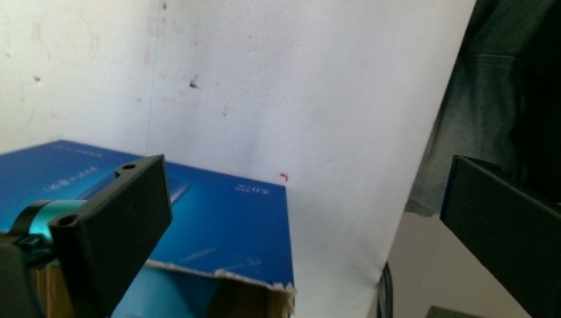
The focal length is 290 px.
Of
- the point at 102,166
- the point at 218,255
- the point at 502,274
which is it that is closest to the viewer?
the point at 502,274

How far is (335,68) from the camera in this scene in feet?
0.963

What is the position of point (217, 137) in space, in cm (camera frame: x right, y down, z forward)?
(-6.7, -2.4, 30.7)

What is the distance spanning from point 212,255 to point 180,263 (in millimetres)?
20

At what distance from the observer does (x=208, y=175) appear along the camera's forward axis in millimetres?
301

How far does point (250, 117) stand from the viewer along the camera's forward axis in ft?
0.995

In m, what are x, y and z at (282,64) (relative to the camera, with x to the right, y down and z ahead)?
(0.002, -0.096, 0.291)

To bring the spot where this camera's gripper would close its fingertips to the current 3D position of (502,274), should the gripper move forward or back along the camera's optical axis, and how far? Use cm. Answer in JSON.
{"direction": "back", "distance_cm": 3.4}

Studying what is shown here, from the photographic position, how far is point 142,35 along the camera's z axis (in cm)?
28.0

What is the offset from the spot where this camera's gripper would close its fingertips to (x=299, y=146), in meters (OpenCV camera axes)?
(0.011, -0.016, 0.201)

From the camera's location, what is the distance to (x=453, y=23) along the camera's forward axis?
28.6 cm

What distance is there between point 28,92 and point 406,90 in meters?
0.390

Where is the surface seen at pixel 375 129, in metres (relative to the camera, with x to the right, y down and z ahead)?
(0.102, -0.032, 0.311)

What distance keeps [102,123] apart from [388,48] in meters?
0.306

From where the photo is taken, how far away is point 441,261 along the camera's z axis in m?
0.995

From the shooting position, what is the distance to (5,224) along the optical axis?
0.171 m

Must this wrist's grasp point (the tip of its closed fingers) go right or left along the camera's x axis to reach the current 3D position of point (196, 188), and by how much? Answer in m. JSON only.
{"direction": "left", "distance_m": 0.087}

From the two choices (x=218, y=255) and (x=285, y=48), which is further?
(x=285, y=48)

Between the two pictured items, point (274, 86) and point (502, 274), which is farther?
point (274, 86)

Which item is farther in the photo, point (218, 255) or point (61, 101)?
point (61, 101)

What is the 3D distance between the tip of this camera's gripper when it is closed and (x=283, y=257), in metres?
0.103

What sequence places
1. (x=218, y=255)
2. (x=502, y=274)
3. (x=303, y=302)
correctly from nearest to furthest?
(x=502, y=274)
(x=218, y=255)
(x=303, y=302)

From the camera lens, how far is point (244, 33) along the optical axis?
28.2cm

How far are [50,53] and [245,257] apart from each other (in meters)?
0.282

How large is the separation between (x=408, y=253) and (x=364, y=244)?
0.757 m

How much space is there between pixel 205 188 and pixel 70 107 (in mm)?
170

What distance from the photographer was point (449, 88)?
1.313 feet
